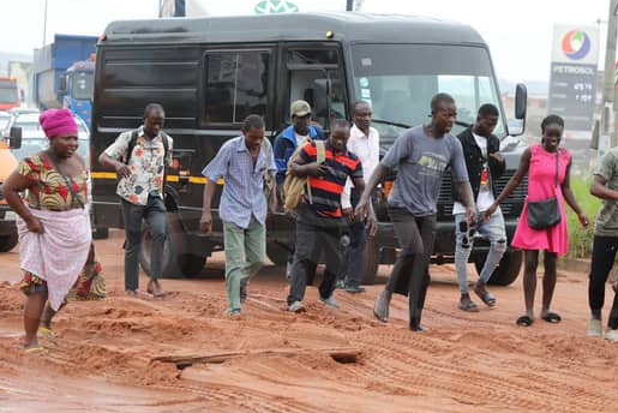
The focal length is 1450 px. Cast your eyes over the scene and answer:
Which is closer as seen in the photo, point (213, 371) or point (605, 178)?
point (213, 371)

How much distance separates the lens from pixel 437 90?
1459 centimetres

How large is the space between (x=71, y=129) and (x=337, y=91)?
17.5 ft

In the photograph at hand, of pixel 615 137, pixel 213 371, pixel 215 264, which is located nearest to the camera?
pixel 213 371

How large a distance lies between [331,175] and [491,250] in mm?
2012

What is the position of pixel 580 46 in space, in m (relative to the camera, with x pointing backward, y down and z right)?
(-28.29, -3.13, 5.30)

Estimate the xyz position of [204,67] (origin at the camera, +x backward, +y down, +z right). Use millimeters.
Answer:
(-15509, -1472, -1108)

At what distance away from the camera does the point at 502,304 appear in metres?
13.7

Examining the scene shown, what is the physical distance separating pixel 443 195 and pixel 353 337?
430 cm

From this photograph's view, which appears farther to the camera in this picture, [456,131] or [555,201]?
[456,131]

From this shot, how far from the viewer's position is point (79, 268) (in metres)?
9.63

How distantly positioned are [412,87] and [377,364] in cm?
579

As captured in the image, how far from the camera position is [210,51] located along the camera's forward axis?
1548 centimetres

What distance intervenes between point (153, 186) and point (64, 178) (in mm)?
3572

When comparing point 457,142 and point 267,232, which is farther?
point 267,232

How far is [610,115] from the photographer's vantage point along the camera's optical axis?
24672 mm

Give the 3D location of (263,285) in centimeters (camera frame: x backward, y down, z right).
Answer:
(-1504, 81, -47)

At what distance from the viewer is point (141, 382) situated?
8.62m

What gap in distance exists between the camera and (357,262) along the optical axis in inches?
536

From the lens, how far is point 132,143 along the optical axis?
1291 centimetres

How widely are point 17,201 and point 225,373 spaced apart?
1.75 metres

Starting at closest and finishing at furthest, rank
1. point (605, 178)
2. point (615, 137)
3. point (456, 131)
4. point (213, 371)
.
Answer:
point (213, 371), point (605, 178), point (456, 131), point (615, 137)

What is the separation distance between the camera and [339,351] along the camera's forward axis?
30.9ft
